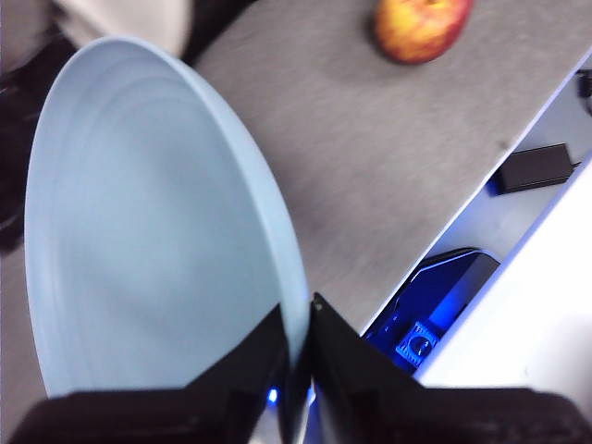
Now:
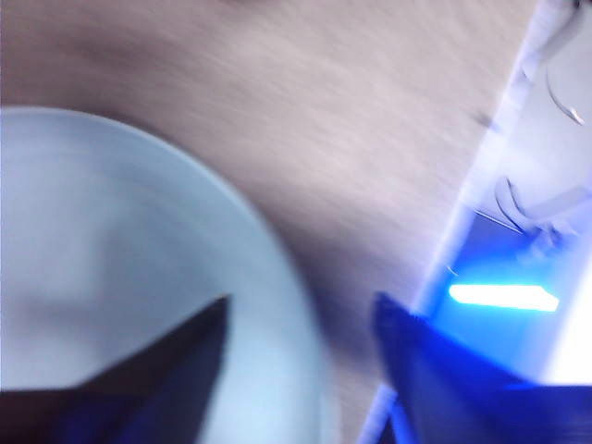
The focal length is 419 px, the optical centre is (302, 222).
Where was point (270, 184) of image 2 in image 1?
[391, 147]
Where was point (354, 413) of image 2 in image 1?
[408, 260]
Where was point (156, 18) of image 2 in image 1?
[352, 62]
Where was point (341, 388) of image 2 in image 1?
[405, 247]
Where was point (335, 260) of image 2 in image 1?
[414, 188]
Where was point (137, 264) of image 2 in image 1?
[320, 170]
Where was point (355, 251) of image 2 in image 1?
[425, 186]
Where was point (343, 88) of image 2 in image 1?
[436, 111]
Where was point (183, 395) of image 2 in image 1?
on the gripper
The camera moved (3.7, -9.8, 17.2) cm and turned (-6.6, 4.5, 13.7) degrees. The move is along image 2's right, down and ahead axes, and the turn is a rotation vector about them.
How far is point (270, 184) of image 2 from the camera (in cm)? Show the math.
Same point in image 1: (391, 147)
Lens distortion: small
With the camera's turn undone = (391, 147) rotated by (6.6, -4.5, -13.7) degrees = (333, 82)
Parallax in y = 82 - 184 = -102 px
Pixels from centre = 82 - 222 = -140 px
Depth = (focal length × move down - pixels from centre × move ahead) / parallax = (419 × (-9.8) - (-140) × 17.2) / (-102) = (-4106.2 - (-2408)) / (-102) = -1698.2 / (-102) = 16.6 cm
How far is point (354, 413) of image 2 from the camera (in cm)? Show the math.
Same point in image 1: (408, 260)
Lens distortion: small
With the camera's turn undone = (408, 260) rotated by (6.6, -4.5, -13.7) degrees = (374, 190)
Parallax in y = 190 - 413 = -223 px
Pixels from centre = 190 - 222 = -32 px
Depth = (focal length × move down - pixels from centre × move ahead) / parallax = (419 × (-9.8) - (-32) × 17.2) / (-223) = (-4106.2 - (-550.4)) / (-223) = -3555.8 / (-223) = 15.9 cm
